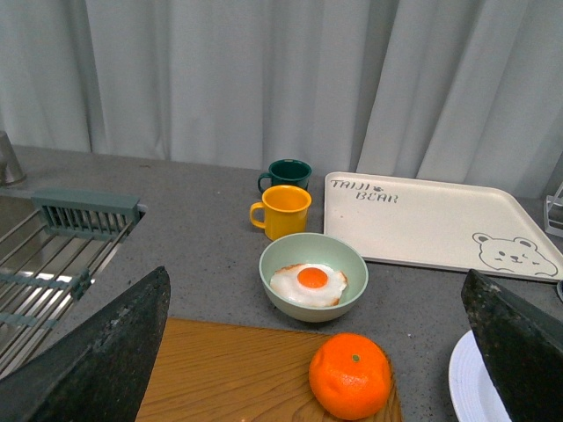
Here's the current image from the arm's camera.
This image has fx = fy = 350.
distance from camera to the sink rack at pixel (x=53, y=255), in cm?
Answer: Its depth is about 60.1cm.
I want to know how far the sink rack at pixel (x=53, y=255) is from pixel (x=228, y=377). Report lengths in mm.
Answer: It's about 431mm.
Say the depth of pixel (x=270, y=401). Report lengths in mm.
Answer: Around 336mm.
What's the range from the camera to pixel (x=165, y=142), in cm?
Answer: 78.3cm or so.
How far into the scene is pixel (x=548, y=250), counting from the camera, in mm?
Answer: It's 578mm away.
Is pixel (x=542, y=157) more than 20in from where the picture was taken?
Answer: yes
